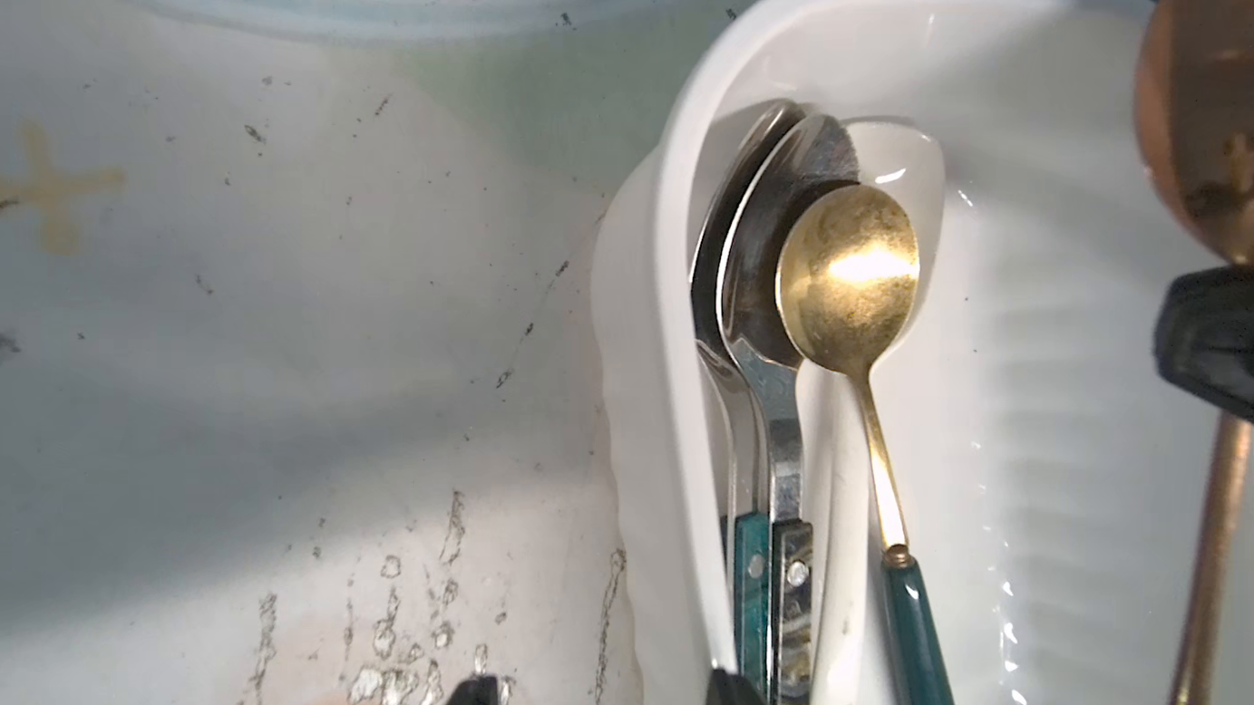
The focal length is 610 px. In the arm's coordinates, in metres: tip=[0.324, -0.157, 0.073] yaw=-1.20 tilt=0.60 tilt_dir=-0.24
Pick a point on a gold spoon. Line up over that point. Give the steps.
Gold spoon: at (850, 276)
Spot straight below the gripper: (512, 551)
Gap right in the image ≈ 0.079 m
Gap up in the image ≈ 0.065 m
Image right, in the arm's axes = (cos(yaw), sin(yaw)) = (cos(-1.20), sin(-1.20)) = (0.362, -0.932)
Image up, in the arm's axes = (-sin(yaw), cos(yaw)) = (0.932, 0.362)
Move = gap right × image right + gap up × image up = 0.079 × (0.362, -0.932) + 0.065 × (0.932, 0.362) = (0.089, -0.050) m
New position = tip + move = (0.324, -0.157) + (0.089, -0.050) = (0.413, -0.207) m
Length of the move = √(0.089² + (-0.050)²) = 0.102 m
Lined up to begin with (within 0.02 m)? 0.102 ≥ 0.02, so no
